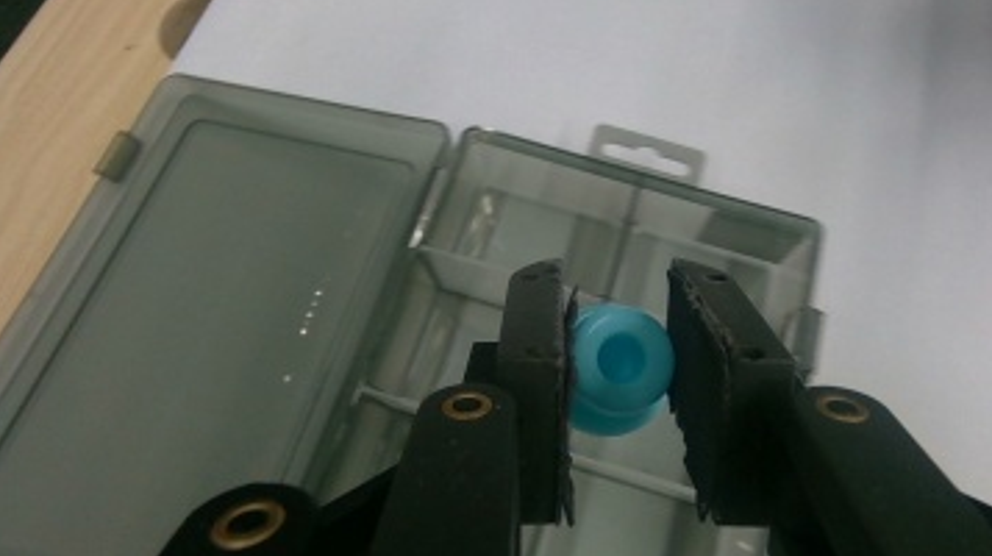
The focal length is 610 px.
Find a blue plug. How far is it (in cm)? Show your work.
Pixel: (623, 354)
Edges: (620, 433), (625, 308)
Size in the image = √((625 − 620)² + (433 − 308)²) = 125 px
True size ≈ 1.8 cm
Depth = focal length × true size / size in the image = 610 × 1.8 / 125 = 8.8 cm
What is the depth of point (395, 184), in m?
0.242
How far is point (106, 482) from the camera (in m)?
0.214
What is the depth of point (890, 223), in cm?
25.3
